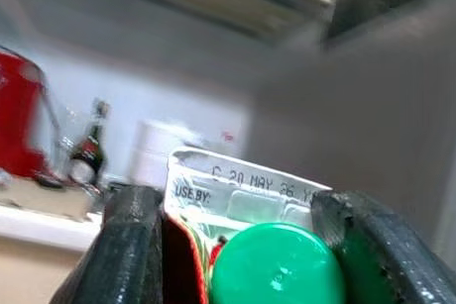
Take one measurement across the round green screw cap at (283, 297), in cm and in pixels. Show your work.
Real size ≈ 2.5 cm
Edge pixels: (211, 297), (344, 297)
Size in the image = 344 - 211 = 133 px
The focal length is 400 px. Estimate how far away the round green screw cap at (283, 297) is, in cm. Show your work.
Depth = focal length · real size / size in the image = 400 · 2.5 / 133 = 7.5 cm
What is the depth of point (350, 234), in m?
0.079
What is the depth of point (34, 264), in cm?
64.1
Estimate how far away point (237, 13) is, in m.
1.087
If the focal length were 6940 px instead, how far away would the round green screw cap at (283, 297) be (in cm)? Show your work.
Depth = focal length · real size / size in the image = 6940 · 2.5 / 133 = 130.5 cm
